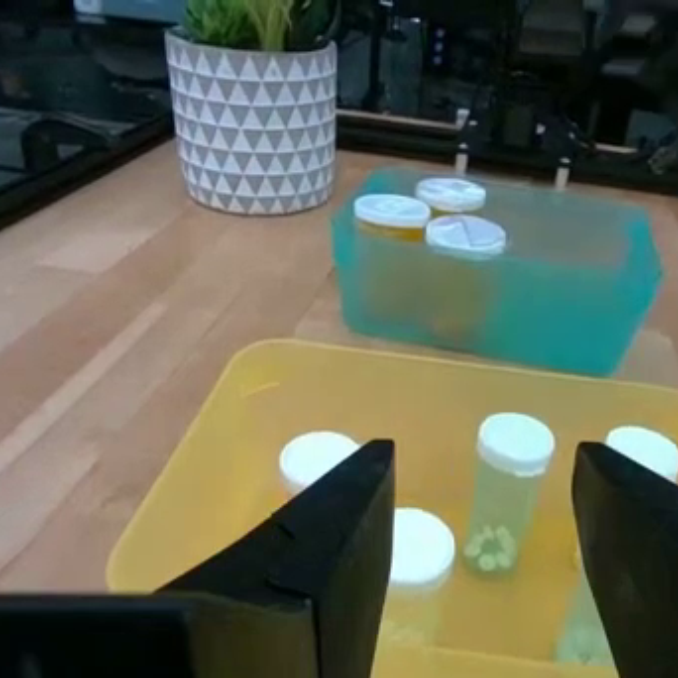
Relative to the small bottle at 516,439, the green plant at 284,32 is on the left in the image.
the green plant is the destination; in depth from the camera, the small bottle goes farther
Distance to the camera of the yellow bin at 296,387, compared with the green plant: closer.
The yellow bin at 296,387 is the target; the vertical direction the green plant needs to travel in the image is down.
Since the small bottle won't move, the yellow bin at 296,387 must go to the right in the image to meet it.
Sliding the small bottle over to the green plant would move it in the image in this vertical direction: up.
